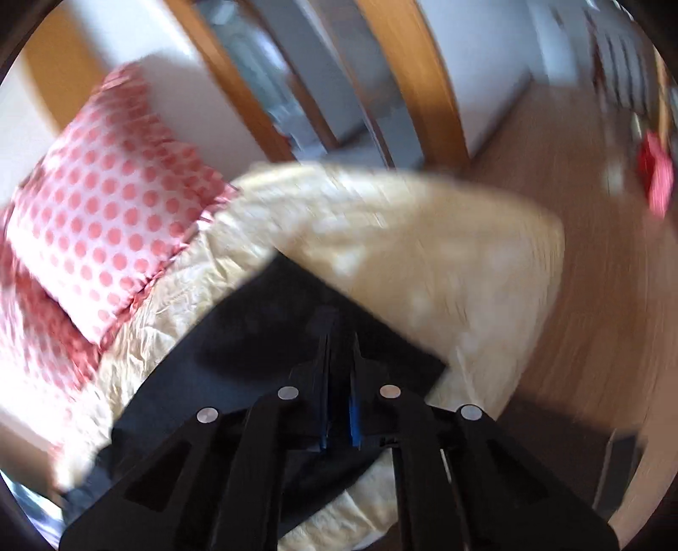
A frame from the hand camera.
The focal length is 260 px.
Depth to the pants seen at (237, 365), please. Answer in metres.
=> 0.174
Let me know the depth of the spot at pixel (404, 115). Answer in metres.
=> 1.287
Can you tell how far the spot at pixel (430, 212) is from the camera? Answer in metres.
=> 0.191
Is it the spot at pixel (468, 248) or the spot at pixel (282, 424) that's farther from the camera?
=> spot at pixel (468, 248)
How much distance separates the camera from the spot at pixel (229, 138)? Answer in metres.
=> 0.511
The spot at pixel (264, 149) and the spot at pixel (511, 332): which is further from the camera?
=> spot at pixel (264, 149)
